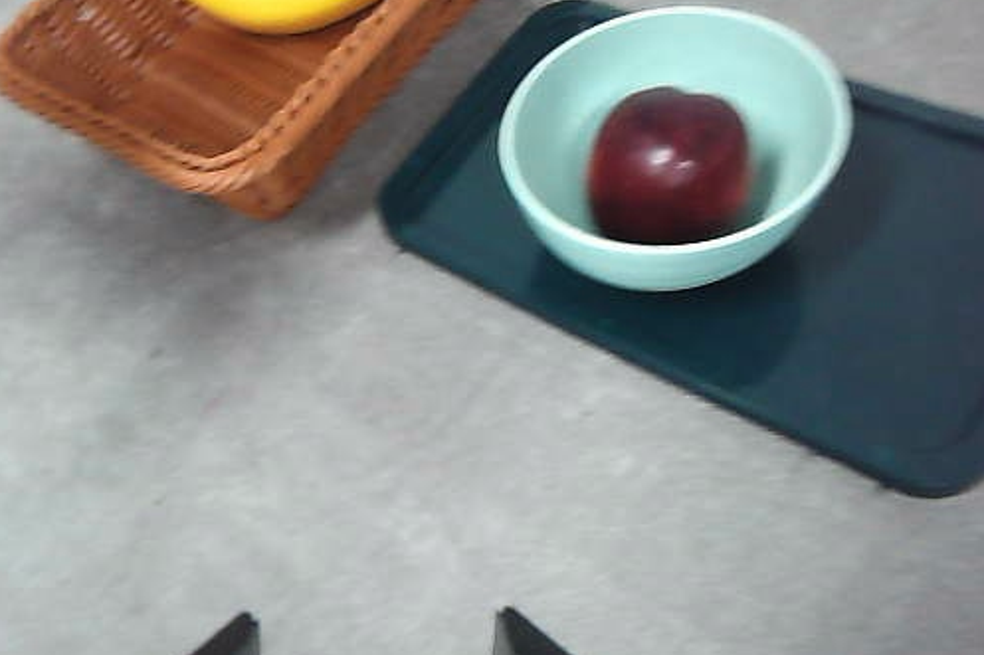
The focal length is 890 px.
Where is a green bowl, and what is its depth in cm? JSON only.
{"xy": [559, 137], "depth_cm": 37.0}
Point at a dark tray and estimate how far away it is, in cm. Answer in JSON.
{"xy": [832, 371], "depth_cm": 33.0}
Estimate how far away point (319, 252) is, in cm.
41.9
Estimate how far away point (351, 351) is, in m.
0.388
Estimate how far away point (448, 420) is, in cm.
36.1
